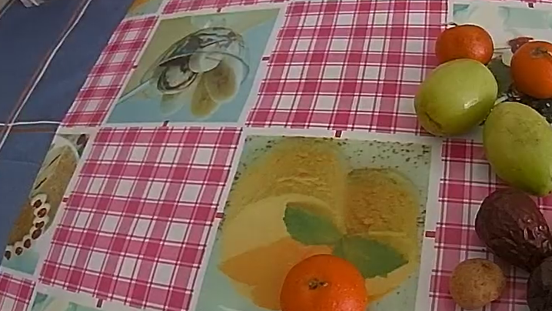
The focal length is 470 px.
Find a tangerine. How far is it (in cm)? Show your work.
Position in the image: (323, 298)
Endpoints: (283, 283), (364, 310)
Apparent size = √((364 - 283)² + (310 - 283)²) = 85 px
Physical size ≈ 3.8 cm
Depth = focal length · physical size / apparent size = 470 · 3.8 / 85 = 21.0 cm
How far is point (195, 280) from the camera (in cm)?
25.1
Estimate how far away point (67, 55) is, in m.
0.39
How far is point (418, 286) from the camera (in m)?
0.23
